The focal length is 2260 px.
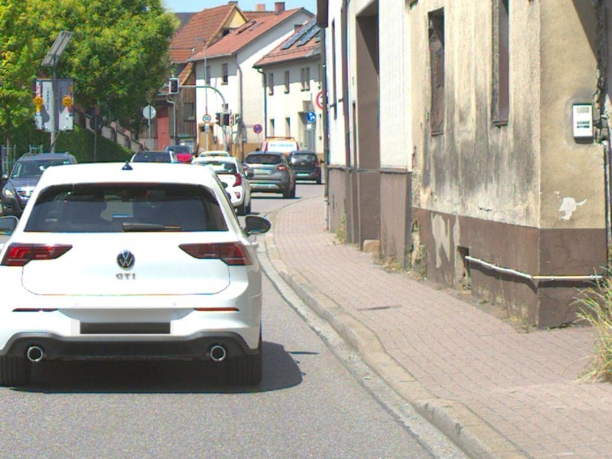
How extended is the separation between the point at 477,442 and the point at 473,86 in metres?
9.87

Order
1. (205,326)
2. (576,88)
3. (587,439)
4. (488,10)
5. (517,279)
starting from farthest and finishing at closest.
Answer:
(488,10) > (517,279) > (576,88) > (205,326) > (587,439)

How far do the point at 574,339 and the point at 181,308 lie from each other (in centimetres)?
384

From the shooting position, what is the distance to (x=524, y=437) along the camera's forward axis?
1113 centimetres

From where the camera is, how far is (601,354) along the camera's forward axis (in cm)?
1513

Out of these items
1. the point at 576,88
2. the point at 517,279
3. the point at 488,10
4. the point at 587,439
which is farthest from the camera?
the point at 488,10

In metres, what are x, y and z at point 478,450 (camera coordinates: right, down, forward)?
(0.87, 1.10, 11.48)

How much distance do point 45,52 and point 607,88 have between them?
5617 centimetres

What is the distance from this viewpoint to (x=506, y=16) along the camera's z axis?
19.0 m

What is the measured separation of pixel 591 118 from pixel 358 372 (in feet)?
8.81

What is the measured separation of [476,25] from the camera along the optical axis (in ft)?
67.8

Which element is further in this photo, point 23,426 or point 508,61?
point 508,61

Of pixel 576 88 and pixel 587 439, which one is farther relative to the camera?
pixel 576 88

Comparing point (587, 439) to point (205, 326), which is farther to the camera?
point (205, 326)

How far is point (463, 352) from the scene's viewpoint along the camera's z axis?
1603 centimetres

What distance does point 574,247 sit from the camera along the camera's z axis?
16.8 meters

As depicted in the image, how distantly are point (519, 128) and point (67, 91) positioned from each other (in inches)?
2404

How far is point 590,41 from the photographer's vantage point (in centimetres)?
1669

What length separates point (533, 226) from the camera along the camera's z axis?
698 inches

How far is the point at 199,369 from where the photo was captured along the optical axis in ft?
45.9

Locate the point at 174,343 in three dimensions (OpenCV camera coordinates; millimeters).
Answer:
(-785, 674, 13545)

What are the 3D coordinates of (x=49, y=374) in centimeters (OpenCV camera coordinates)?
(-175, 98, 1541)

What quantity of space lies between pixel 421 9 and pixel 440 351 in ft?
31.9
